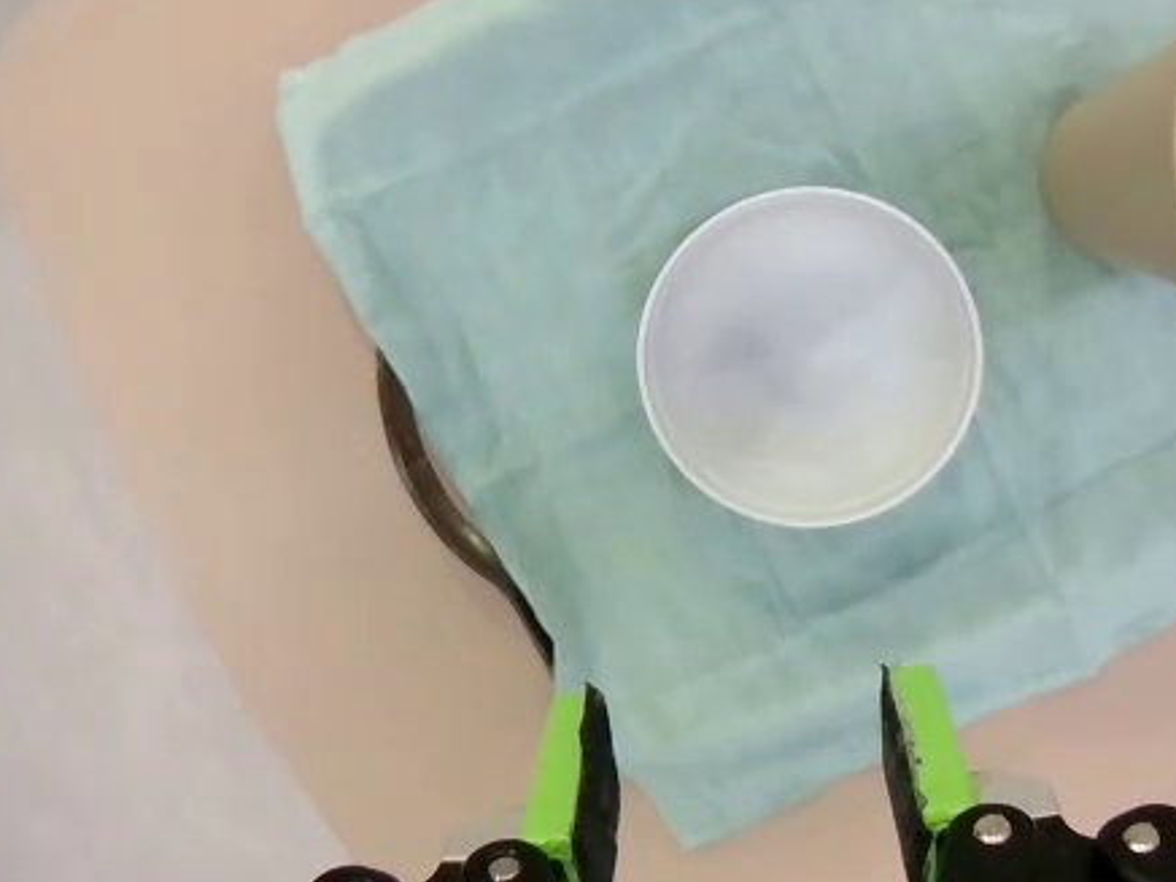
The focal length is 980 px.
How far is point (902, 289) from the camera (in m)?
0.342
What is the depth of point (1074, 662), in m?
0.400
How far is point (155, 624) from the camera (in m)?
1.098
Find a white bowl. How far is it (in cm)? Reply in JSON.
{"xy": [807, 357], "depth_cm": 35.5}
